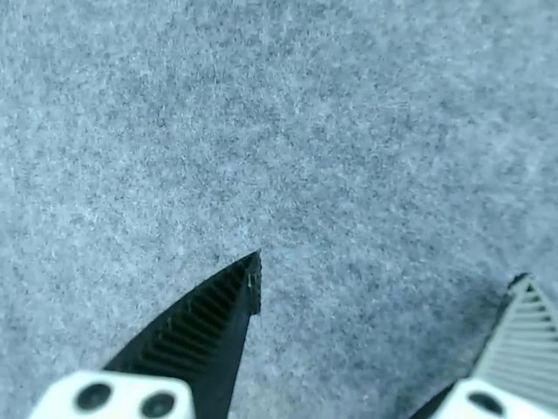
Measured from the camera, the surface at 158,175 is 6.1 inches away.
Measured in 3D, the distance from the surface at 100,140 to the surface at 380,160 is 4.4 inches.
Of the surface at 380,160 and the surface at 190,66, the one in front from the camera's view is the surface at 380,160.
